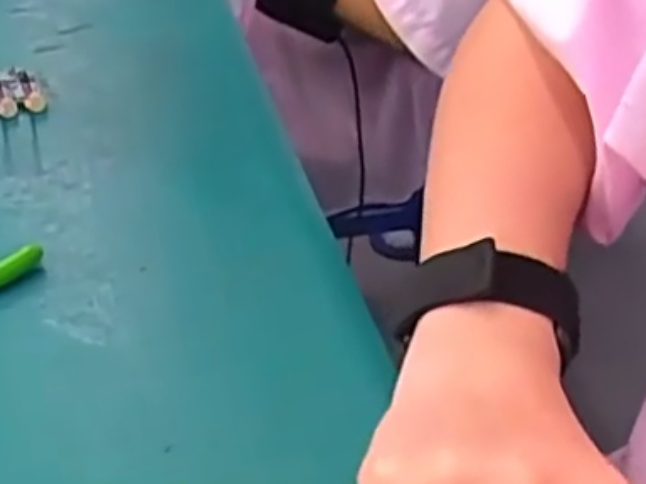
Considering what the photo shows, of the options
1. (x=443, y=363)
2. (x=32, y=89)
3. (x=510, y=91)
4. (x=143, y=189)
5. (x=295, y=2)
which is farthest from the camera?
(x=295, y=2)

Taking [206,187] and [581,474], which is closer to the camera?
[581,474]

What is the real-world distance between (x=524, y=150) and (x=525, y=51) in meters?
0.042

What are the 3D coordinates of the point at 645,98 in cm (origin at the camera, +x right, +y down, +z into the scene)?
(9.5, -4.2, 28.9)

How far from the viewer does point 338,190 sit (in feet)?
2.981

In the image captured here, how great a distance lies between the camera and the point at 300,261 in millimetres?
444

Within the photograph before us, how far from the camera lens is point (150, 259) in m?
0.433

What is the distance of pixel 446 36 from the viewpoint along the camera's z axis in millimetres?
699

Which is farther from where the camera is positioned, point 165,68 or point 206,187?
point 165,68

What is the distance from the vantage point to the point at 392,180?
0.928m

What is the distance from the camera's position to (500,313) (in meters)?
0.312

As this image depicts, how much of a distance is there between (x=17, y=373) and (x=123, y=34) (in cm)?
28.8

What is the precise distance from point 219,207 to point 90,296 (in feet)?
0.278

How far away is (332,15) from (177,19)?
17.2 cm

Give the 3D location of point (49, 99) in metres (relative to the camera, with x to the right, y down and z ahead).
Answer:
(-0.155, -0.080, 0.540)

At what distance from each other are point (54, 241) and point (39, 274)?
2.4 centimetres

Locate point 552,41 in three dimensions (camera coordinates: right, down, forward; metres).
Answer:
(0.080, -0.070, 0.343)

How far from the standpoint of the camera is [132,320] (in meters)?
0.401

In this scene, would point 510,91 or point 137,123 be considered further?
point 137,123

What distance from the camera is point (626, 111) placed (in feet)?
0.987

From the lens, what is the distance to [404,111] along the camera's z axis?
0.884 meters

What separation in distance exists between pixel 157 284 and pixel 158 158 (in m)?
0.100

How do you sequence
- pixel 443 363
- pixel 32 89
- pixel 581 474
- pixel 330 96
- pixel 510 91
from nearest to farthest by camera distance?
pixel 581 474 < pixel 443 363 < pixel 510 91 < pixel 32 89 < pixel 330 96
